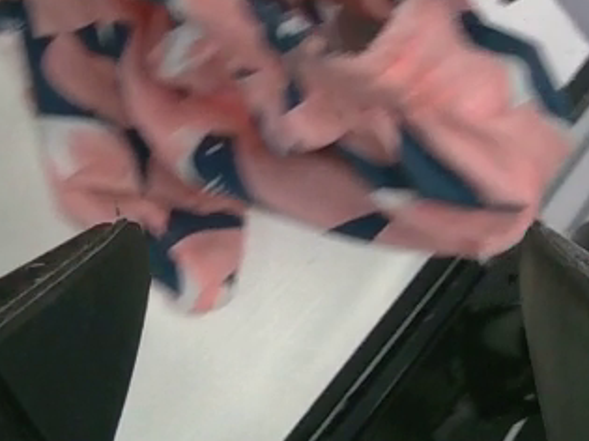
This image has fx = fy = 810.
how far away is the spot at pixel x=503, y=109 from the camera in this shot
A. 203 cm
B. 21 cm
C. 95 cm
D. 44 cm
B. 21 cm
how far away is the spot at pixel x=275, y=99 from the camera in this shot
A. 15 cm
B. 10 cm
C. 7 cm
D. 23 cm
D. 23 cm
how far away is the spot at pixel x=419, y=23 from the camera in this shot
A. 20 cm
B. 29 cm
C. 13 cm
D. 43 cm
A. 20 cm
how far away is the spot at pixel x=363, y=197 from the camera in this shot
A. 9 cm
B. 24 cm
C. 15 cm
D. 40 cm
B. 24 cm
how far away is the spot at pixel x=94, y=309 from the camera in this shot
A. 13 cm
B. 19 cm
A. 13 cm
